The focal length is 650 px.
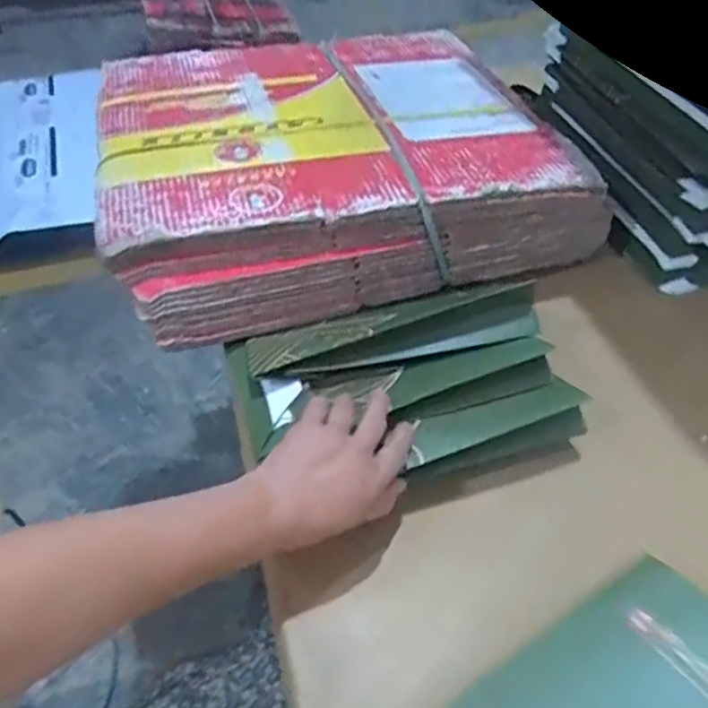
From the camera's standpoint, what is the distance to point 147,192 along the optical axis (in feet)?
2.03

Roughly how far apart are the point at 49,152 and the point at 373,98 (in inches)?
63.11

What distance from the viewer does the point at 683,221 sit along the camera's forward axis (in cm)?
67.0

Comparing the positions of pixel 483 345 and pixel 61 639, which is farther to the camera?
pixel 483 345

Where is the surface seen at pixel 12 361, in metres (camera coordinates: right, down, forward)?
(-0.827, 0.018, 1.577)

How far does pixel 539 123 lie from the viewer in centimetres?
72.9

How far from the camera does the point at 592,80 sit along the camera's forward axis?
2.348 feet

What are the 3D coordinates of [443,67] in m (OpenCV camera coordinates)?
(0.116, -0.374, 0.849)

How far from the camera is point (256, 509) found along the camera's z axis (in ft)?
1.37

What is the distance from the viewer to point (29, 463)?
1419 millimetres

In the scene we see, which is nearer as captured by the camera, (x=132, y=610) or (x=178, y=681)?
(x=132, y=610)

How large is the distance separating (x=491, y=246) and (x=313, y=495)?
35.1cm

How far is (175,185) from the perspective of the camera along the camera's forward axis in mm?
630

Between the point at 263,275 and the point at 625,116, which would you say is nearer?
the point at 263,275

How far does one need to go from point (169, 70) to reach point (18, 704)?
3.235 feet

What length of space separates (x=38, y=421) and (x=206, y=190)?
103.1 centimetres

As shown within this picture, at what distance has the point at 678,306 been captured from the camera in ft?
2.30

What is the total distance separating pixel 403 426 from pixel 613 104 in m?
0.44

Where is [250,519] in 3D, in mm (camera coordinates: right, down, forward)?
(-66, 105, 414)

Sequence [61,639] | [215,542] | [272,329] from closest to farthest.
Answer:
[61,639] < [215,542] < [272,329]

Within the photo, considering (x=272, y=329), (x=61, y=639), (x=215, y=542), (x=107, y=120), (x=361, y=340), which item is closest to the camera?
(x=61, y=639)

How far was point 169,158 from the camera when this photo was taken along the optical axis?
0.67 meters

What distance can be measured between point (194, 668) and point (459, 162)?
0.93 m
